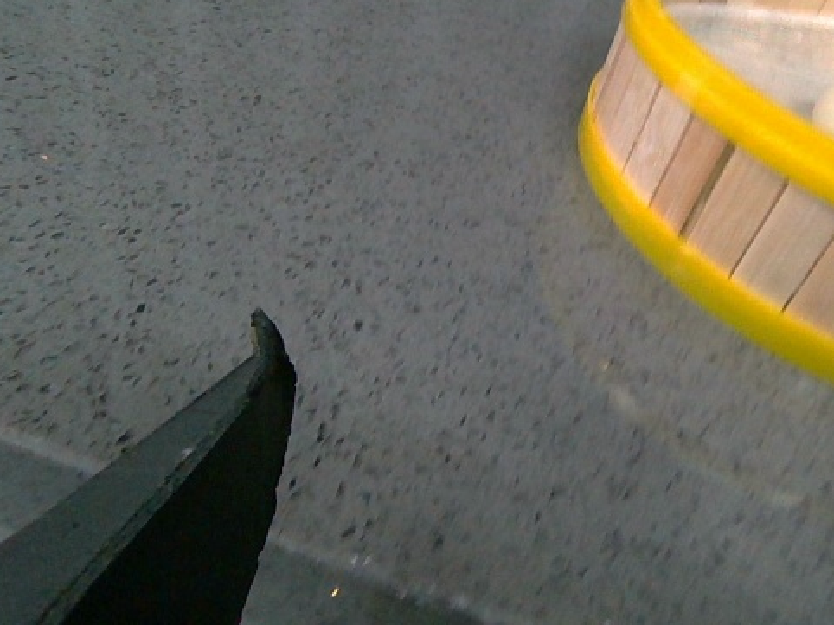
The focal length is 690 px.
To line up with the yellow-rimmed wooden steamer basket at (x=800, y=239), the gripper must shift right.
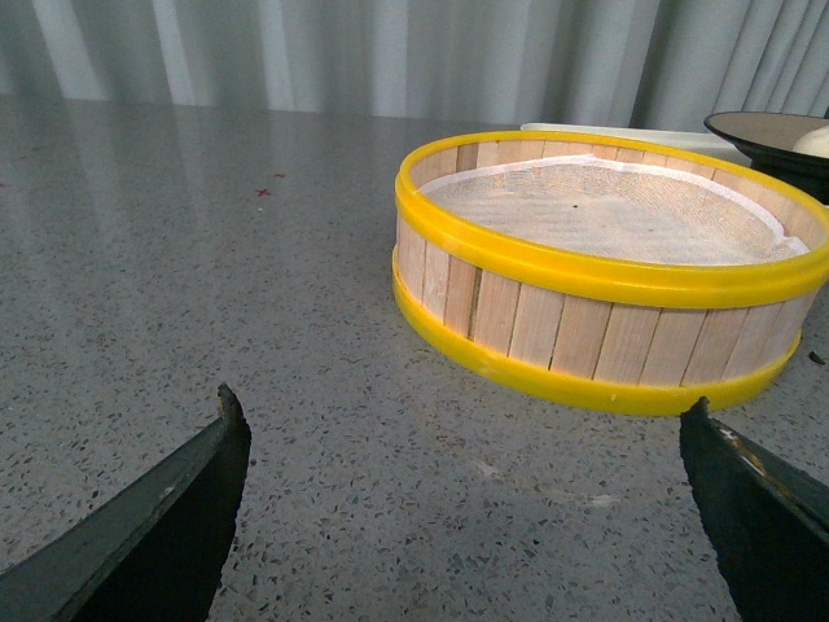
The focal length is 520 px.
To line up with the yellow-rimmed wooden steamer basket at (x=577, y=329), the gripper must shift right.
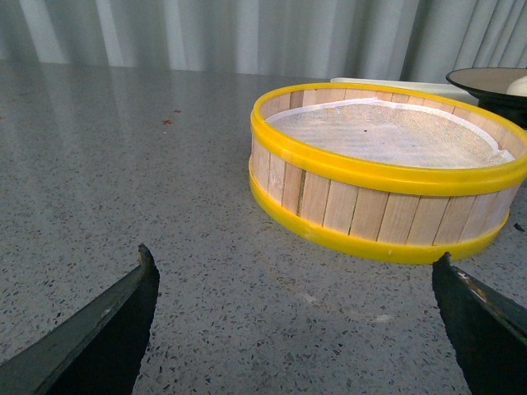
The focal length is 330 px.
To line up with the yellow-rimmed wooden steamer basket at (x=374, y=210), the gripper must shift right.
